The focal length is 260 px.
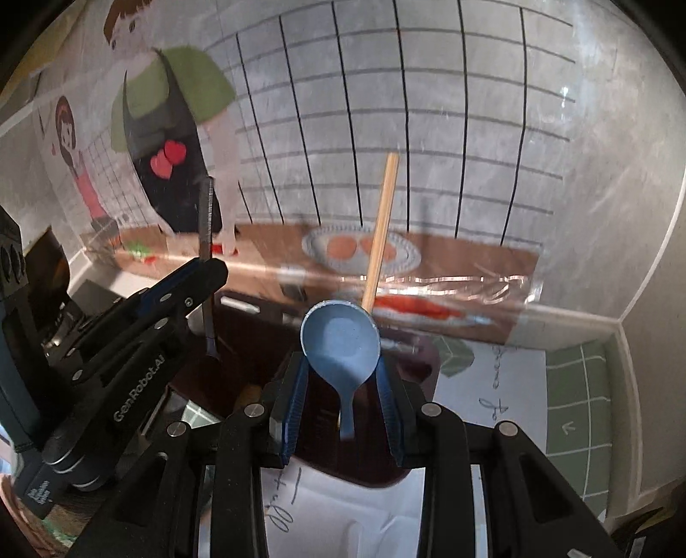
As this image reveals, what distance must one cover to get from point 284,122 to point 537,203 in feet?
0.673

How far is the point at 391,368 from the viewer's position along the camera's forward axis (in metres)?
0.105

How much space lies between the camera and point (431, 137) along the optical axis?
151 mm

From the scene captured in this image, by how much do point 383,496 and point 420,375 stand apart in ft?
0.409

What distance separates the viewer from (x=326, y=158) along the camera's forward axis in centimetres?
18.9

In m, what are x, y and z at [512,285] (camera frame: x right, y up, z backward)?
(0.156, 0.005, -0.205)

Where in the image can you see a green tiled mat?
[578,386]

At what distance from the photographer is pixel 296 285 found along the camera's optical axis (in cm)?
29.9

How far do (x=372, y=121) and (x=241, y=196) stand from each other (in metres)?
0.154

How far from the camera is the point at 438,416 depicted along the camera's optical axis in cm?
7.1

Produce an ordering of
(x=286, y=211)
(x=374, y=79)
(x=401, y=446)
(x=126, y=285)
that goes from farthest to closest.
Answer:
1. (x=126, y=285)
2. (x=286, y=211)
3. (x=374, y=79)
4. (x=401, y=446)

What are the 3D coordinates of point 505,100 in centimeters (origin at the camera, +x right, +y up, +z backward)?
(10.5, 12.2, -11.0)

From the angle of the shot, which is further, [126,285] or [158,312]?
[126,285]

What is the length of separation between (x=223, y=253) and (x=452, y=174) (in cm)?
28.6

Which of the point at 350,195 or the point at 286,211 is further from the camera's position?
the point at 286,211

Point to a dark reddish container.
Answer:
(257,356)

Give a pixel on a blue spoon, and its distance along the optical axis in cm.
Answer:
(341, 344), 11.9 cm

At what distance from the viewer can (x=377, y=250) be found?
13.8cm

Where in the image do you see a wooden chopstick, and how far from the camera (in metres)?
(381, 228), 0.135 metres

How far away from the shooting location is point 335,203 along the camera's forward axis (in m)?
0.218

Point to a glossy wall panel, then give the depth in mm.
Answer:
(428, 107), 136 mm

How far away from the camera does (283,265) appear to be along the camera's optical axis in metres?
0.296
